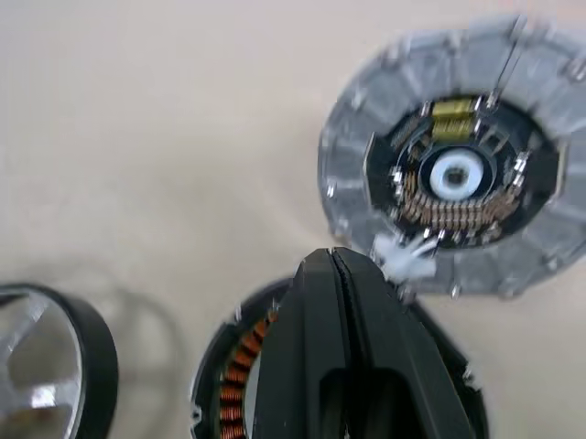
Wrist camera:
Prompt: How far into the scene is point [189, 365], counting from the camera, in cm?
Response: Roughly 14.3cm.

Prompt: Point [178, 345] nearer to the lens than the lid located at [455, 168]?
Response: No

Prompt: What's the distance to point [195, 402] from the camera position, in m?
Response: Point [195, 402] sits about 0.110m away.

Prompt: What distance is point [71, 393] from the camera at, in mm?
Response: The camera is 113mm from point [71, 393].

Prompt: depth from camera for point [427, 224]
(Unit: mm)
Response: 122mm, roughly.

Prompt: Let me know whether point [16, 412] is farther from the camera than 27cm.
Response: No

